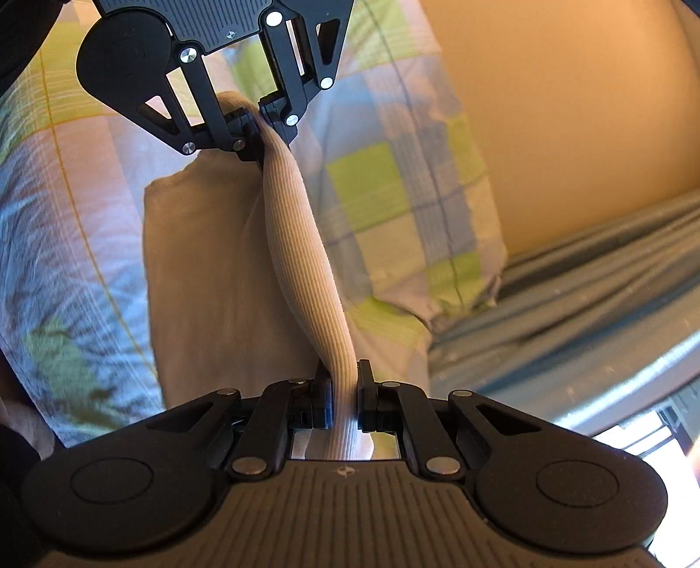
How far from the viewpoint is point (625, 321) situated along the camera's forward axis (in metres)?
0.558

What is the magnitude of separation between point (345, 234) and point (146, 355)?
0.542 metres

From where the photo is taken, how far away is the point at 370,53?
0.515m

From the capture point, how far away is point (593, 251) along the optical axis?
783 millimetres

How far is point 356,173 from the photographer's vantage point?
0.655 metres

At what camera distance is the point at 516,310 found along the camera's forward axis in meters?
0.768

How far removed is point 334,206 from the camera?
2.271 ft

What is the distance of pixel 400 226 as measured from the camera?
713mm

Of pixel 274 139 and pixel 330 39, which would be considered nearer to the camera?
pixel 330 39

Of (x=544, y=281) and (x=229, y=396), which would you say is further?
(x=544, y=281)

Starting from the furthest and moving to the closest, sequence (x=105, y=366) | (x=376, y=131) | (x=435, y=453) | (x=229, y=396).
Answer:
1. (x=376, y=131)
2. (x=105, y=366)
3. (x=229, y=396)
4. (x=435, y=453)

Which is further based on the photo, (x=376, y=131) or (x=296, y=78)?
(x=376, y=131)

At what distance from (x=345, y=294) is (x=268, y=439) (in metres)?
0.724

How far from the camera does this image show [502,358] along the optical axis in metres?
0.647

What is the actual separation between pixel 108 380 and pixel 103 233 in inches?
5.11

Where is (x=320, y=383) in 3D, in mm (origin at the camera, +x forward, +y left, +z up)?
(100, 9, -27)

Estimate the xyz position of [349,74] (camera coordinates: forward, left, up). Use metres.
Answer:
(0.538, -0.003, 0.442)

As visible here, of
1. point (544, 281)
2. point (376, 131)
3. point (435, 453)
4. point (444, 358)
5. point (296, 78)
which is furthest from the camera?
point (544, 281)

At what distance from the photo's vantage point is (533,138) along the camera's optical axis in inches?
31.32

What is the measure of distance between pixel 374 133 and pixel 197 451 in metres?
0.672

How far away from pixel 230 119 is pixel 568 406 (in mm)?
668

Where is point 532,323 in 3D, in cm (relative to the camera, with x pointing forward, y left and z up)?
(66.2, -42.0, -5.8)

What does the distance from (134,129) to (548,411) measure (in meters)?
0.773
